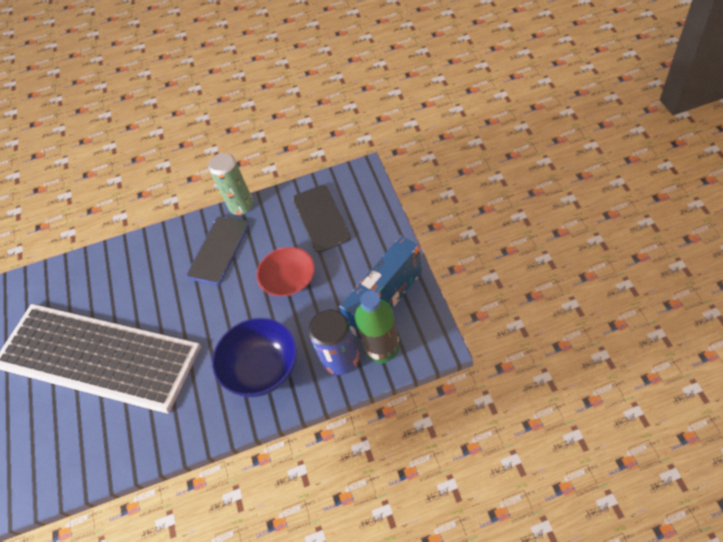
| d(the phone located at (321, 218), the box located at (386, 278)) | 0.259m |
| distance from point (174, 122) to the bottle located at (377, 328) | 1.804m |
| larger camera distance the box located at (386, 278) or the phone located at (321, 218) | The phone |
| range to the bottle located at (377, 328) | 1.037m |
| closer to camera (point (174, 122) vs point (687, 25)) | Point (687, 25) |
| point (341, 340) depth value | 1.041m |
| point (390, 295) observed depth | 1.155m |
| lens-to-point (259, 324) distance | 1.164m |
